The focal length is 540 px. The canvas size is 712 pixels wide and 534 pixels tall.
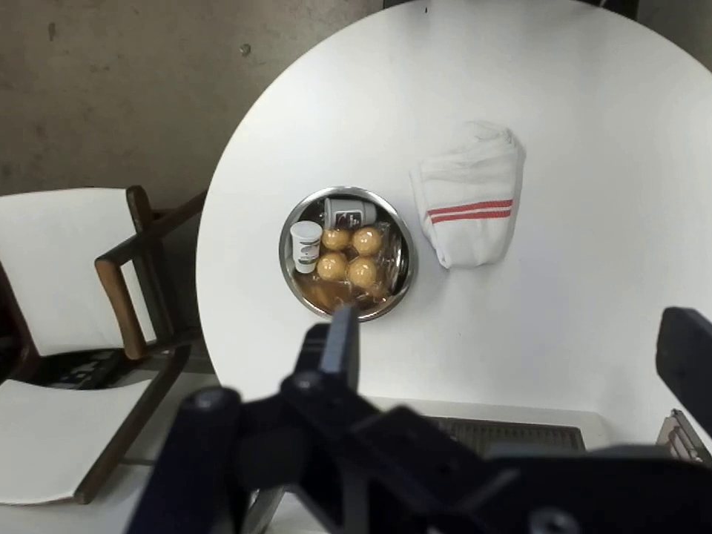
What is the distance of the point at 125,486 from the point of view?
1218mm

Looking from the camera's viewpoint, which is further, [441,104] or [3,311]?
[3,311]

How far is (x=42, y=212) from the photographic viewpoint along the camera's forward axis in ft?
4.748

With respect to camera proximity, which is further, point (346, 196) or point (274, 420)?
point (346, 196)

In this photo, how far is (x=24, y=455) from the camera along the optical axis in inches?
50.24

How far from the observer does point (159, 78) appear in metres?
1.816

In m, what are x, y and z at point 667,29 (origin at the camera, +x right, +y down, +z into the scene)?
(0.873, -0.667, 1.454)

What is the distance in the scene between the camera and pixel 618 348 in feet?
2.774

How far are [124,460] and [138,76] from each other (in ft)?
3.941

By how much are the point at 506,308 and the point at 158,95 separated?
4.742 feet

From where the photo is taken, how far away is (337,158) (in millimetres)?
880

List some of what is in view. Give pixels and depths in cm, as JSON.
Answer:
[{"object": "round table", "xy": [633, 222], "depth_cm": 79.4}, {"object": "steel bowl", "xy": [283, 256], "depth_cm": 85.7}, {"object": "grey tub", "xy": [349, 213], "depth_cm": 81.3}, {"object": "folded white towel", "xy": [472, 178], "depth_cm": 80.1}]

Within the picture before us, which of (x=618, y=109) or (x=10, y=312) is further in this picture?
(x=10, y=312)

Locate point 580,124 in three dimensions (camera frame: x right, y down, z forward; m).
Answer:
(0.331, -0.211, 0.776)

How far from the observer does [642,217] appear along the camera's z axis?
78.9 cm

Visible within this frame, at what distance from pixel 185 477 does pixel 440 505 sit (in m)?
0.042

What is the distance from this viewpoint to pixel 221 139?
182.3cm

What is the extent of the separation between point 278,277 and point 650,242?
23.87 inches
